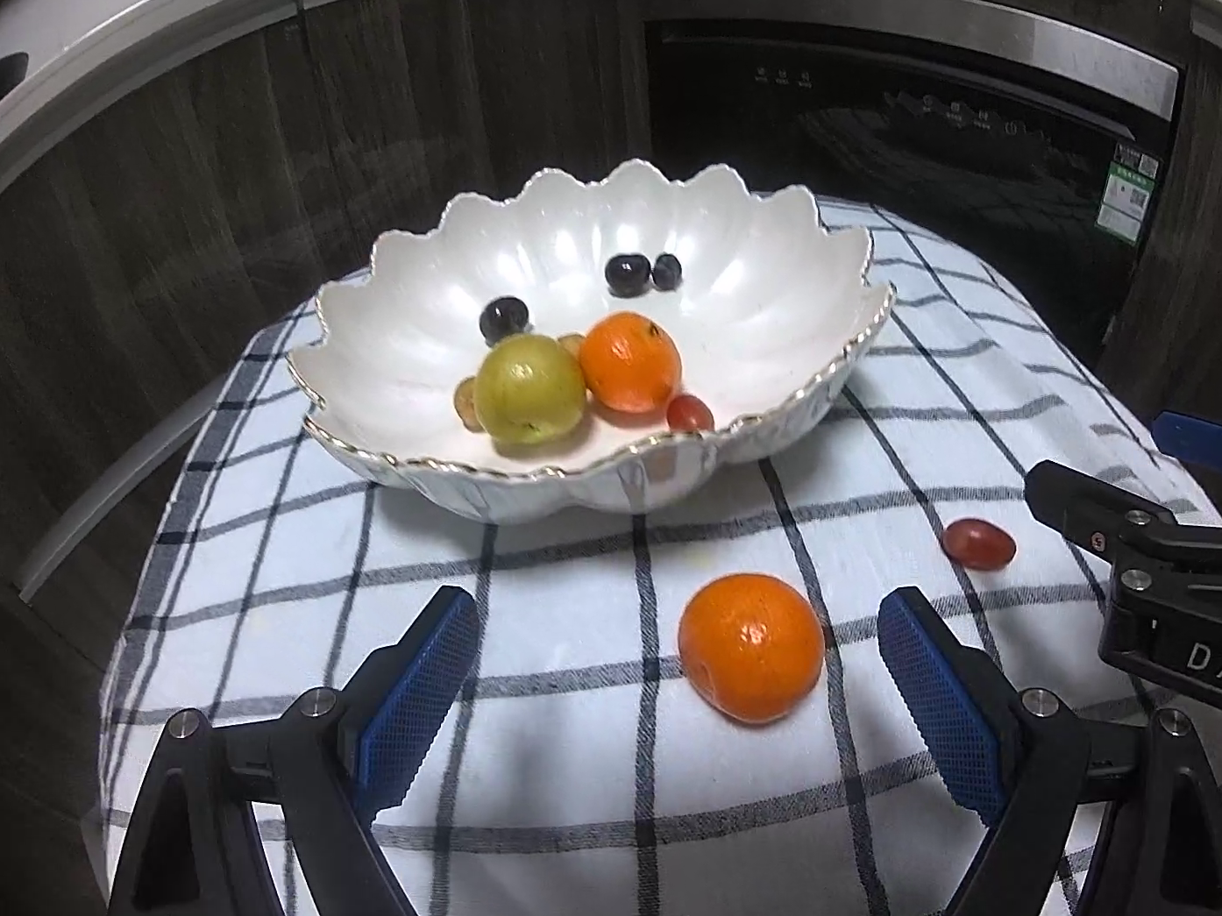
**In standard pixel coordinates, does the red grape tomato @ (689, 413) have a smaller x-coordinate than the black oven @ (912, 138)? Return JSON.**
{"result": "yes"}

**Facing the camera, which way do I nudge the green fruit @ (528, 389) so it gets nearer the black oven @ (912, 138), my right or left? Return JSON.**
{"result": "left"}

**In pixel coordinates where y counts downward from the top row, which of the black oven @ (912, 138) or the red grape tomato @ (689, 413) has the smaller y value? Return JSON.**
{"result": "the black oven"}

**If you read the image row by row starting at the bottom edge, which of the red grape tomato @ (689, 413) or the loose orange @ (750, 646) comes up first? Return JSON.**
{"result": "the loose orange"}

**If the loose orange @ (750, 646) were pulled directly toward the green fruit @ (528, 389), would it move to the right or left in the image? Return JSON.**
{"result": "left"}

